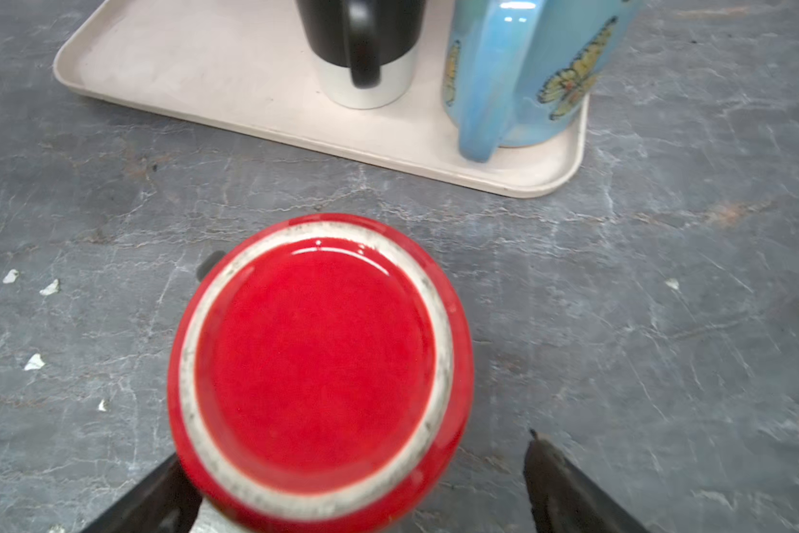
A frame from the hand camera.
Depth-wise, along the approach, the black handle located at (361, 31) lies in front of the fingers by 0.110 m.
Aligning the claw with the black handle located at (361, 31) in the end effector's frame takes 0.001 m to the right and 0.113 m up.
